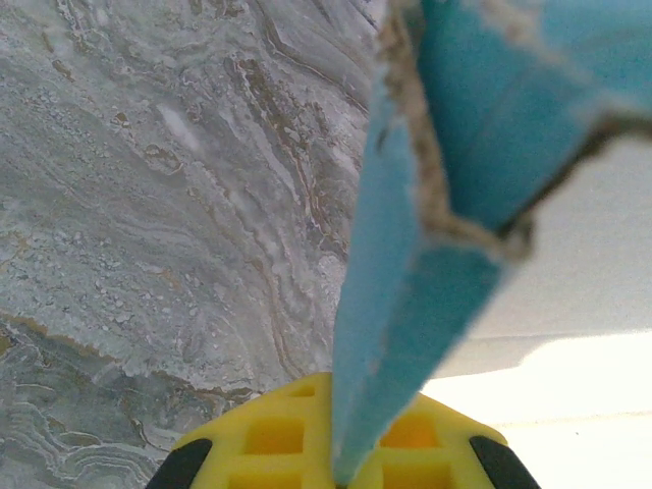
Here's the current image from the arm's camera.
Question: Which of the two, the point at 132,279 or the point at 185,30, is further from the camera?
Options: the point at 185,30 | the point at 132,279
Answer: the point at 185,30

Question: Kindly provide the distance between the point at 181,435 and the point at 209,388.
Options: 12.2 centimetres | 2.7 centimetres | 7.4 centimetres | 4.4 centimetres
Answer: 2.7 centimetres

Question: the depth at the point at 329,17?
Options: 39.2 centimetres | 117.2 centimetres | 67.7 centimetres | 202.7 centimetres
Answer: 39.2 centimetres

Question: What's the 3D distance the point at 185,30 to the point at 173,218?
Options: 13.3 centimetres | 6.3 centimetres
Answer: 13.3 centimetres

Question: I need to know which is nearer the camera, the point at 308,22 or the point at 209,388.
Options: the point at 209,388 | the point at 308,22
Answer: the point at 209,388

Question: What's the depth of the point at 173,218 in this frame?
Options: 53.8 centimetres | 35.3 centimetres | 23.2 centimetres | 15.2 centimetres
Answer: 23.2 centimetres

